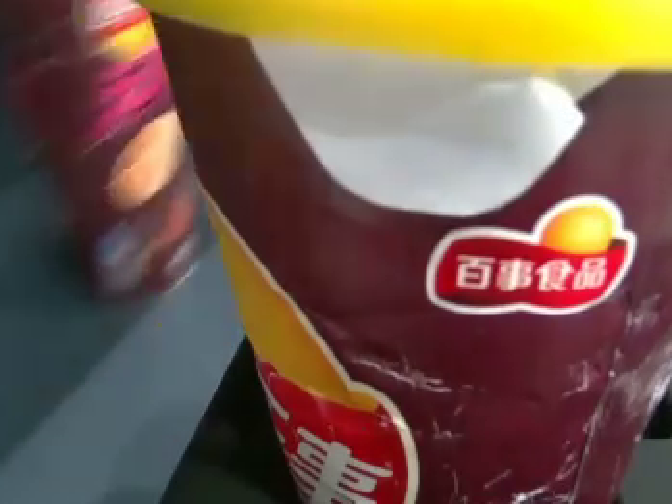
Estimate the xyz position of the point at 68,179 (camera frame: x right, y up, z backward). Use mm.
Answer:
(-118, 32, -289)

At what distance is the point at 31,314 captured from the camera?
33.4cm

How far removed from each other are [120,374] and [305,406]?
10.70 inches

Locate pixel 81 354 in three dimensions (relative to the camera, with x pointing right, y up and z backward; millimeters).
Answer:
(-124, -51, -317)

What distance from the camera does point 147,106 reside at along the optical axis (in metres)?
0.283

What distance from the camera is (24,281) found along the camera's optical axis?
1.151 feet

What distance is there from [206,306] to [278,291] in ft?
0.995

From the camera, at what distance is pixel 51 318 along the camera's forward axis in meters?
0.333

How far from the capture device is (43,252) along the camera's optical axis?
0.368 meters

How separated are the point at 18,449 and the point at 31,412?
0.062 ft

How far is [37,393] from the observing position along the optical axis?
29.8 centimetres

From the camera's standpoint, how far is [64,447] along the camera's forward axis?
0.913 feet

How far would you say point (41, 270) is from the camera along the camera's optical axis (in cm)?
35.8

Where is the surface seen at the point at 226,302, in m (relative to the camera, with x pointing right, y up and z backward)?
(-0.060, -0.028, -0.352)

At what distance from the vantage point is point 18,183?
0.410m
